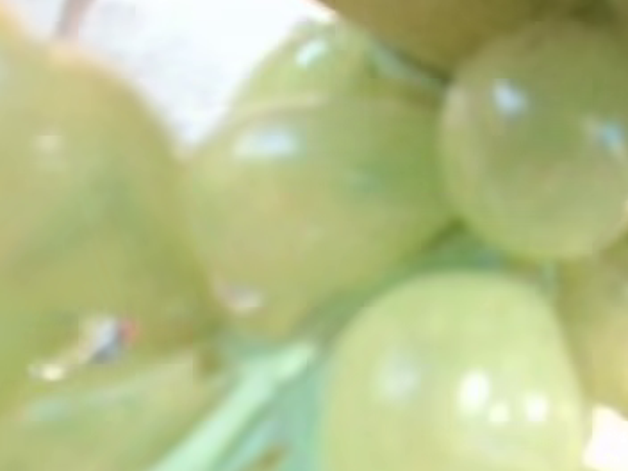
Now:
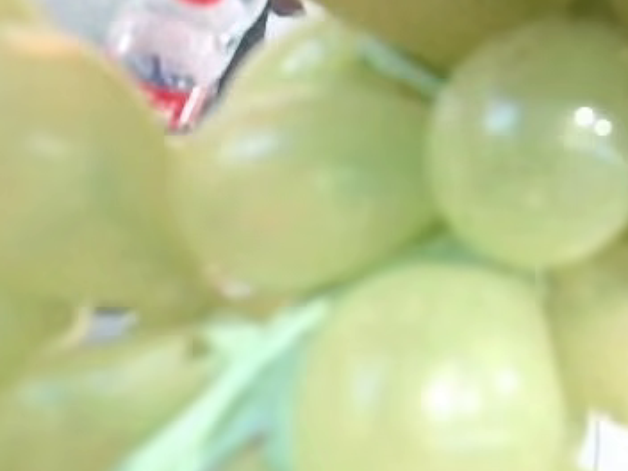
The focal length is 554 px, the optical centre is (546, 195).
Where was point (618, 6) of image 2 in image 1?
moved
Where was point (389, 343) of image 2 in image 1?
moved
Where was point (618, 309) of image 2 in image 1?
moved
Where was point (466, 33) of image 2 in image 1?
moved
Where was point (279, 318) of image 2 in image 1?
moved
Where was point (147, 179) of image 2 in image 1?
moved
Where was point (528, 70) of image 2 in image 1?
moved
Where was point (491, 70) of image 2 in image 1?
moved
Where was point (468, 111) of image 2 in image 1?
moved
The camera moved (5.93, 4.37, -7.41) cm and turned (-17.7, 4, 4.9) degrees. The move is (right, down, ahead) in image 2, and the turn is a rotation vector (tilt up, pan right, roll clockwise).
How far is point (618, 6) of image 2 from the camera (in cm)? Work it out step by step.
In image 1: it moved, so can't triangulate
Depth ≈ 6.8 cm
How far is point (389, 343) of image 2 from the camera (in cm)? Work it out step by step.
In image 1: it moved, so can't triangulate
Depth ≈ 5.9 cm
